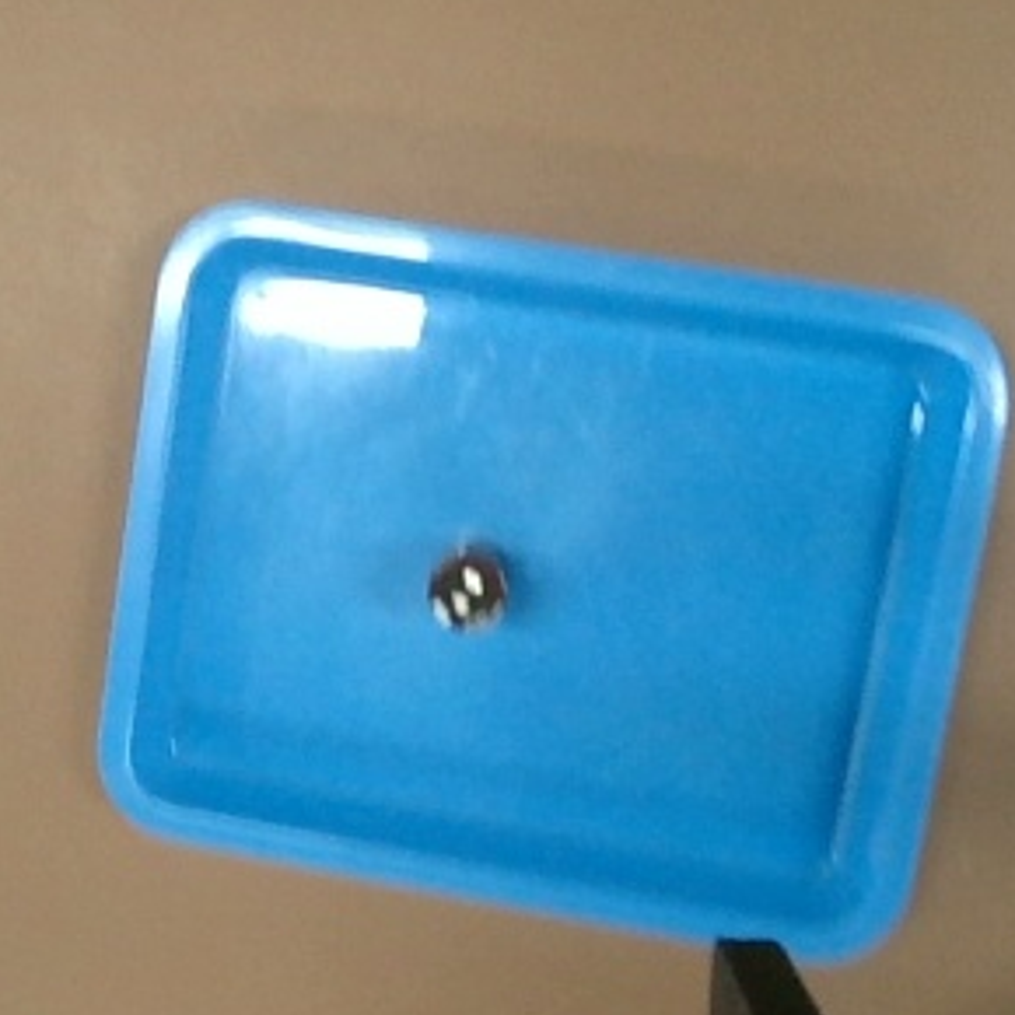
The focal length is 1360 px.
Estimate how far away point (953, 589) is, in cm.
52.5
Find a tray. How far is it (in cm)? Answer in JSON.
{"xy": [187, 736], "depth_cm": 58.8}
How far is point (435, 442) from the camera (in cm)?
56.5
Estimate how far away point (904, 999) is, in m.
0.568
